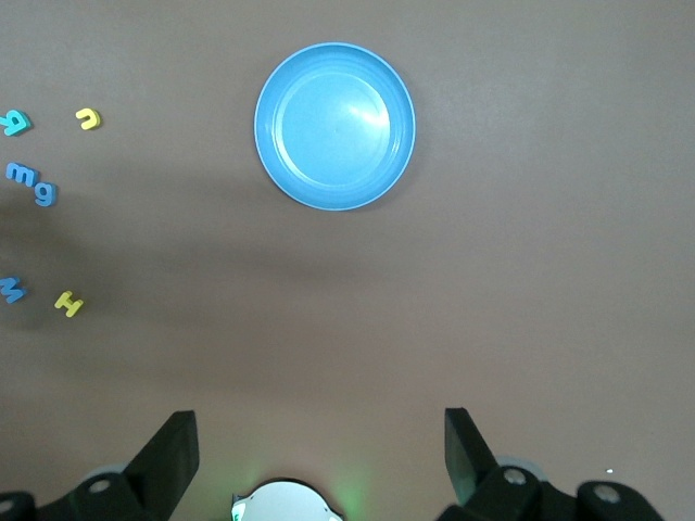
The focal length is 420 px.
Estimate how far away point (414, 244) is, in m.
0.57
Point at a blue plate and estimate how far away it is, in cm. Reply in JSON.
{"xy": [333, 109], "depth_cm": 52.1}
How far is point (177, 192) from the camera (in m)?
0.57
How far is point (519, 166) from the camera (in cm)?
53.1
